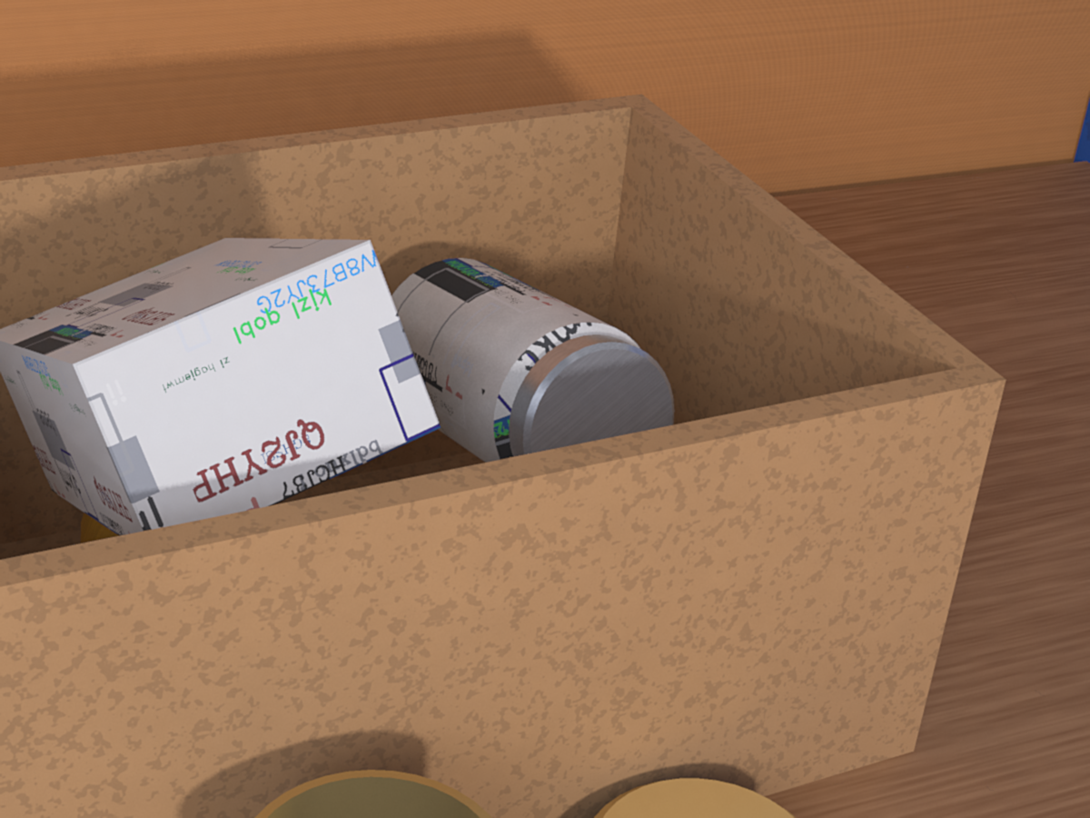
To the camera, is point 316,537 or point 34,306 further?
point 34,306

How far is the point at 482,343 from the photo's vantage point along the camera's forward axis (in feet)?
2.33

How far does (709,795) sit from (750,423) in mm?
138

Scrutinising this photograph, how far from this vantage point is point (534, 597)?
0.60m

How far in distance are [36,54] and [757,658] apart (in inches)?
20.13

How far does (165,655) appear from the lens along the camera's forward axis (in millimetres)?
547

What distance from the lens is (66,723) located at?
1.783ft

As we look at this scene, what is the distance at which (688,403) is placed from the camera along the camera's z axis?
32.73 inches

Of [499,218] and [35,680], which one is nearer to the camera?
[35,680]

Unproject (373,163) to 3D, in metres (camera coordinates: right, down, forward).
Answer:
(-0.071, -0.102, 0.787)

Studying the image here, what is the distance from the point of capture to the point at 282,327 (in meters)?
0.58

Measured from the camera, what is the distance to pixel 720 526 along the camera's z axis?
62.6 centimetres

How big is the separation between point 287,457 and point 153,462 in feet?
0.14

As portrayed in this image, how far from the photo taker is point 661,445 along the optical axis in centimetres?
59.8

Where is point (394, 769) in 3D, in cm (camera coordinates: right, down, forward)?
(-4.9, 11.7, 61.5)

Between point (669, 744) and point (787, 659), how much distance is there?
5.2cm

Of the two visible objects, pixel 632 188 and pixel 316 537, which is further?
pixel 632 188
